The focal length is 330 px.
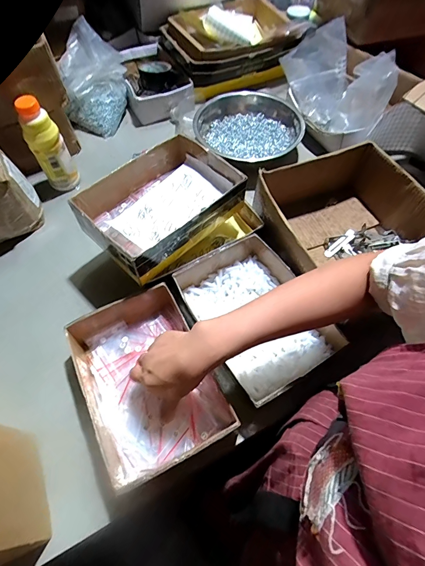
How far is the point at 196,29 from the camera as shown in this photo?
0.845 meters

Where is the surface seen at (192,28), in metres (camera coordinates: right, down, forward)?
(-0.051, -0.649, 0.852)

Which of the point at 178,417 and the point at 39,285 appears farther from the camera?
the point at 39,285

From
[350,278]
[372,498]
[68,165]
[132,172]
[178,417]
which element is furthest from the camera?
[68,165]

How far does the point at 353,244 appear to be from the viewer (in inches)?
25.52

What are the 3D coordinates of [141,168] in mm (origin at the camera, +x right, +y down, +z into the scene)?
(-132, -210, 615)

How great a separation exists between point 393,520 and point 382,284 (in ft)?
0.732

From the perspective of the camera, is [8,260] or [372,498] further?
[8,260]

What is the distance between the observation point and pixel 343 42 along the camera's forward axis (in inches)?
27.22

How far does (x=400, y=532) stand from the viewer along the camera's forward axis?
0.634 feet

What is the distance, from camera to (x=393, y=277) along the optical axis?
339mm

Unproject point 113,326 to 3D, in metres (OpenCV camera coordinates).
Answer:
(-0.165, 0.072, 0.557)

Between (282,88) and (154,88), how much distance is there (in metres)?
0.336

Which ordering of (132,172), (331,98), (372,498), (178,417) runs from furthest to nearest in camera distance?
1. (331,98)
2. (132,172)
3. (178,417)
4. (372,498)

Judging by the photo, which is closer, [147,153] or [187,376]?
[187,376]

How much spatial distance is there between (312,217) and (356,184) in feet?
0.382

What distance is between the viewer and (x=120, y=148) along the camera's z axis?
823 mm

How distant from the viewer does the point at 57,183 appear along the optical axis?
2.373 ft

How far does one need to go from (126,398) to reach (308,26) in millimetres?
934

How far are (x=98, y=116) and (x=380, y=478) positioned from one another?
89.5 cm

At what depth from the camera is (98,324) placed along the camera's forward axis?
21.06 inches

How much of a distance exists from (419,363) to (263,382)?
26.5 cm

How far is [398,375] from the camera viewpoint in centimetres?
26.5
